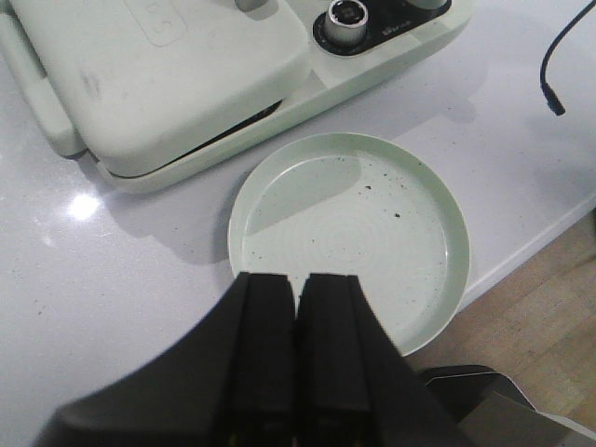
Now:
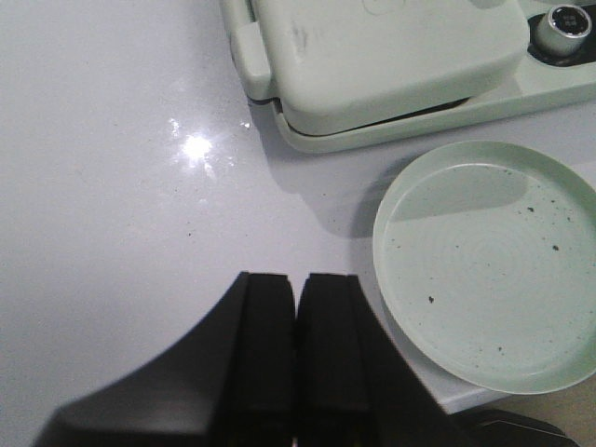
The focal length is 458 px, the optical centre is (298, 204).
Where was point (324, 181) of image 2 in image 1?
[173, 215]
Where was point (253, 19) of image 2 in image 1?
[44, 74]
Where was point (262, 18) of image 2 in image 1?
[51, 72]
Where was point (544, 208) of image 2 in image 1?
[379, 182]
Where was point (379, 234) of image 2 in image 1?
[238, 251]
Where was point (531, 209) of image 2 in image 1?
[368, 187]
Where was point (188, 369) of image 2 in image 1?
on the gripper
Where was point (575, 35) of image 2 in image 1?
[356, 24]
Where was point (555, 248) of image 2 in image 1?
[397, 215]
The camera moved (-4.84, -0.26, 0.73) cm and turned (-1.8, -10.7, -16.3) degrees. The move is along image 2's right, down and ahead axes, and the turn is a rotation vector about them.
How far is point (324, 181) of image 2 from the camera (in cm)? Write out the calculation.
Same point in image 1: (173, 215)
Lens distortion: small
Corrected for the turn = (173, 215) rotated by (1.8, 10.7, 16.3) degrees = (264, 178)
Disparity in x = 264 − 324 = -60 px
Pixels from centre = 264 − 298 = -34 px
Depth = (focal length × move right − pixels from centre × move ahead) ÷ disparity = (458 × (-4.84) − (-34) × 0.73) ÷ (-60) = (-2216.72 − (-24.82)) ÷ (-60) = -2191.9 ÷ (-60) = 36.5 cm
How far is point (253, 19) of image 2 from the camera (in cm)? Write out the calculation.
Same point in image 1: (44, 74)
Lens distortion: small
Corrected for the turn = (44, 74) rotated by (1.8, 10.7, 16.3) degrees = (188, 18)
Disparity in x = 188 − 253 = -65 px
Pixels from centre = 188 − 298 = -110 px
Depth = (focal length × move right − pixels from centre × move ahead) ÷ disparity = (458 × (-4.84) − (-110) × 0.73) ÷ (-65) = (-2216.72 − (-80.3)) ÷ (-65) = -2136.42 ÷ (-65) = 32.9 cm
